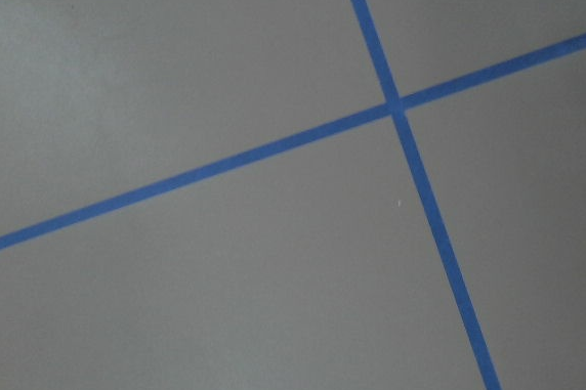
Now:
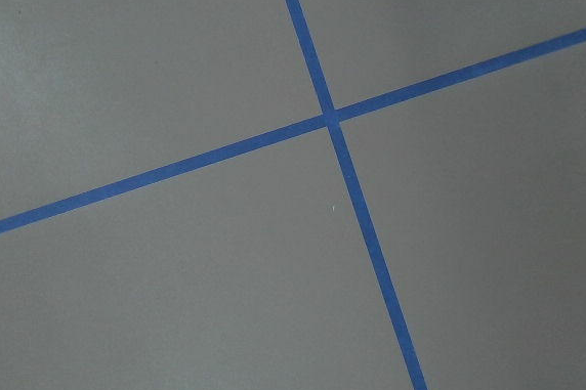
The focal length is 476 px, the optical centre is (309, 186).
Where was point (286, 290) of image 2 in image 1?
[349, 290]
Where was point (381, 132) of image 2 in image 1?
[450, 120]
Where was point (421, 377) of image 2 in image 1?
[497, 385]
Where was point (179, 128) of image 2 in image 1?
[235, 120]
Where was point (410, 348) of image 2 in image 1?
[484, 354]
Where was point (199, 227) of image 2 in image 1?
[256, 224]
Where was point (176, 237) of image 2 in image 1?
[233, 234]
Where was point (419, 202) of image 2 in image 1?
[493, 195]
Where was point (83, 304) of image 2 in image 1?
[139, 303]
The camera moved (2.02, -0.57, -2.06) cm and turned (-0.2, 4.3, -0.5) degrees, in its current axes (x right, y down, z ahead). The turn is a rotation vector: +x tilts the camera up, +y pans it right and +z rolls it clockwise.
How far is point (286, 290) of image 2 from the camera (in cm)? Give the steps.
Same point in image 1: (349, 290)
Lens distortion: small
With the camera's turn undone = (349, 290) rotated by (0.2, -4.3, 0.5) degrees = (312, 288)
Shift in x = 312 - 286 = 26 px
Pixels from centre = 312 - 309 = 3 px
Depth = (focal length * move right - pixels from centre * move ahead) / shift = (476 * 2.02 - 3 * (-2.06)) / 26 = (961.52 - (-6.18)) / 26 = 967.7 / 26 = 37.2 cm
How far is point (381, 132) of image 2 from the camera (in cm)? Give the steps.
Same point in image 1: (450, 120)
Lens distortion: small
With the camera's turn undone = (450, 120) rotated by (0.2, -4.3, 0.5) degrees = (413, 121)
Shift in x = 413 - 381 = 32 px
Pixels from centre = 413 - 309 = 104 px
Depth = (focal length * move right - pixels from centre * move ahead) / shift = (476 * 2.02 - 104 * (-2.06)) / 32 = (961.52 - (-214.24)) / 32 = 1175.76 / 32 = 36.7 cm
